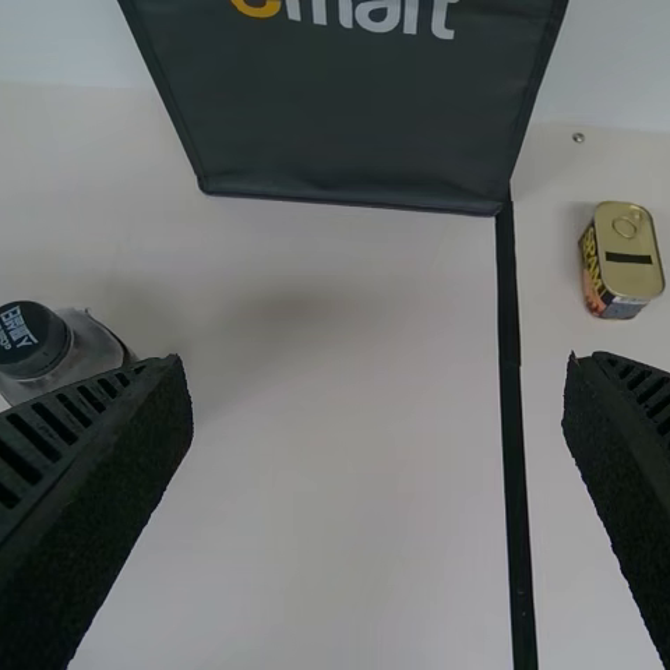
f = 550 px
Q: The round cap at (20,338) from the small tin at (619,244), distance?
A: About 43.9 cm
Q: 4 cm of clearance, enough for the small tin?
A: No
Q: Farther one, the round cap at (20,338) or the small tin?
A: The small tin
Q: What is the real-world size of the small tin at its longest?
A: About 10.7 cm
